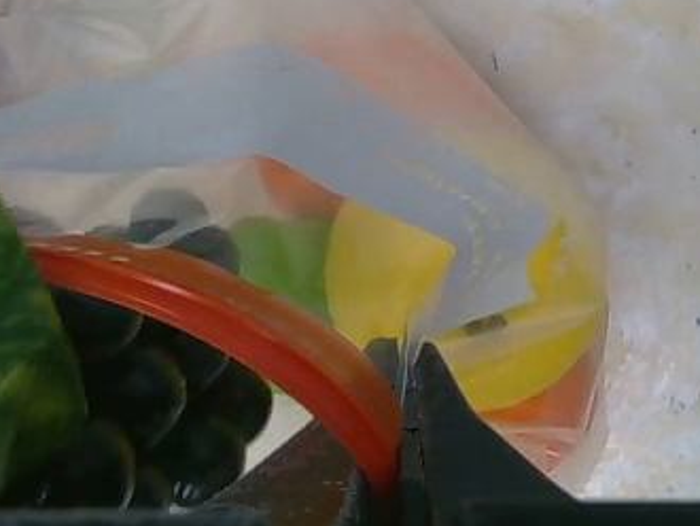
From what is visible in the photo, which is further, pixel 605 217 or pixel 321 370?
pixel 605 217

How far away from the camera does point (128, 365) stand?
0.133 metres

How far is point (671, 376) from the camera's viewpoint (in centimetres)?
32.6

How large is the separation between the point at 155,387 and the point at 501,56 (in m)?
0.232

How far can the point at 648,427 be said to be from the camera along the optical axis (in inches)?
12.97

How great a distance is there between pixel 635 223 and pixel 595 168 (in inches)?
1.07

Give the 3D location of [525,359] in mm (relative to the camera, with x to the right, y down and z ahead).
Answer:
(57, 31, 268)

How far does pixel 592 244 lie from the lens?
1.048 feet

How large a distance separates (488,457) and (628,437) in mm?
266

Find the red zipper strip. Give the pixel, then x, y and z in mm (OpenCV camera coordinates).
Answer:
[236,321], at (-14, 7, 104)

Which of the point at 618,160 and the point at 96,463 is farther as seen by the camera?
the point at 618,160

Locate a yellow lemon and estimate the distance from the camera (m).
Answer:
[382,272], 0.260 m

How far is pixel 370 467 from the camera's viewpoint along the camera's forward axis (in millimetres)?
89

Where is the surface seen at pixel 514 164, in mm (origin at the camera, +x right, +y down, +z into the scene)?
(64, -38, 319)

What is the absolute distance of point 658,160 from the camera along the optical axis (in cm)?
31.8

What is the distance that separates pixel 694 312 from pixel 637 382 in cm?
3.6

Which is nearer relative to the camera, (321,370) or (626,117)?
(321,370)

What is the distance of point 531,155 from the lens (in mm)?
320

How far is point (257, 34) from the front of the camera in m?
0.334
